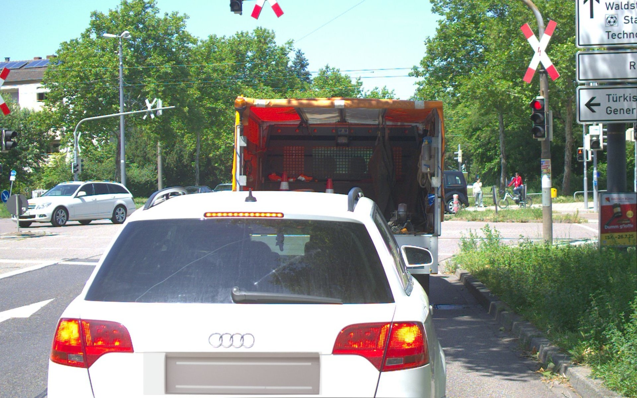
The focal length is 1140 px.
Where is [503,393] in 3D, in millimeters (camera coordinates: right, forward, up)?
(1341, 8137, -1415)

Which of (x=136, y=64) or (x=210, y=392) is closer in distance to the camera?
(x=210, y=392)

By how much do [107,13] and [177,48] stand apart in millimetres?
5810

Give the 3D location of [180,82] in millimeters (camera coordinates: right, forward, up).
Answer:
(-9191, 76861, 7546)

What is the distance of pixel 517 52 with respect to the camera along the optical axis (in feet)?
213

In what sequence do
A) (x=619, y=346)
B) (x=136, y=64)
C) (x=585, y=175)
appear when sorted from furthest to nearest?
(x=136, y=64)
(x=585, y=175)
(x=619, y=346)

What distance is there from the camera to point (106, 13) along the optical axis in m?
78.4

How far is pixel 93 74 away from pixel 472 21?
2422 cm

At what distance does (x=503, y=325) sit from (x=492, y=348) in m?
1.67

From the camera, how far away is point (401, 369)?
14.3 feet

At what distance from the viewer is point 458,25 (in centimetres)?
6843

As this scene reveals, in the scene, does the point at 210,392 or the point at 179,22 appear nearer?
the point at 210,392

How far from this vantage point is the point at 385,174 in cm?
1360

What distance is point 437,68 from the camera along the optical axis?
69758 mm

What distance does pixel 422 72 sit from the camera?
70.0 meters

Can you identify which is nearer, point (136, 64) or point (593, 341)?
point (593, 341)

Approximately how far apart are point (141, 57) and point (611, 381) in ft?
227

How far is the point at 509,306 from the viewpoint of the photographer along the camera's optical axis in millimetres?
12354

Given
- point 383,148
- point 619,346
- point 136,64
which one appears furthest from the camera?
point 136,64

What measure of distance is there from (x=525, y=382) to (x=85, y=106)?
234 feet

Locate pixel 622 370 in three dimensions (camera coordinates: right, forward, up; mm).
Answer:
(2119, 7860, -1209)

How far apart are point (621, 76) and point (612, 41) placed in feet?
1.86

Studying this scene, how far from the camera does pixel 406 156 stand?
590 inches
